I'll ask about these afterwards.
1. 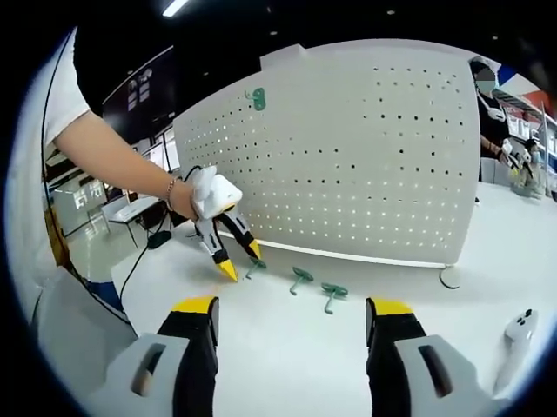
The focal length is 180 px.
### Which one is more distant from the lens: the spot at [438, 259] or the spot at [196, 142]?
The spot at [196, 142]

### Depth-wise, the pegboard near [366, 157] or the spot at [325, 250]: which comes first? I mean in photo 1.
The pegboard near [366, 157]

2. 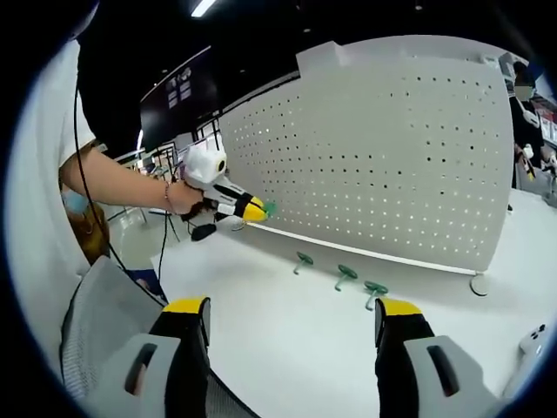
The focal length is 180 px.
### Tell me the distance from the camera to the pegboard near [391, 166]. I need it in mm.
263 mm

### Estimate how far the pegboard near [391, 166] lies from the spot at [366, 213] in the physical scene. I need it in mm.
106 mm

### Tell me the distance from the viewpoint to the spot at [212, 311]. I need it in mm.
284 mm

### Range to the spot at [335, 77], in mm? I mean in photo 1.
218 mm

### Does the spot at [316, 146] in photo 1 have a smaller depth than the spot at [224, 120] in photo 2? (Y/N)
Y

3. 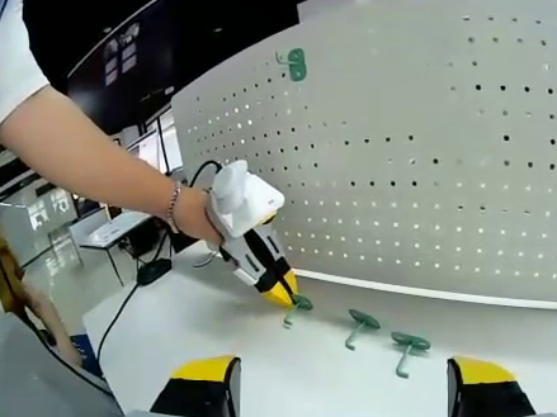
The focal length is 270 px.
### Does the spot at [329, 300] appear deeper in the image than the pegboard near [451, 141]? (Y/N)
Y

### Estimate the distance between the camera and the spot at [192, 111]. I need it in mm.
489 mm

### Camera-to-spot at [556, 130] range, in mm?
142 mm

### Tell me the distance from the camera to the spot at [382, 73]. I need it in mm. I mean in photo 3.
248 mm

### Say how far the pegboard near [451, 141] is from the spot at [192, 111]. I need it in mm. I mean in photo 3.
450 mm

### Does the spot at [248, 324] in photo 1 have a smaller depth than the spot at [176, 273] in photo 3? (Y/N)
Y

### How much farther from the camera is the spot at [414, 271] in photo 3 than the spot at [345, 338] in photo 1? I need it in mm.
113 mm

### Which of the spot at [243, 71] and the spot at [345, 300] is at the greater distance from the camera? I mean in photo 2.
The spot at [243, 71]

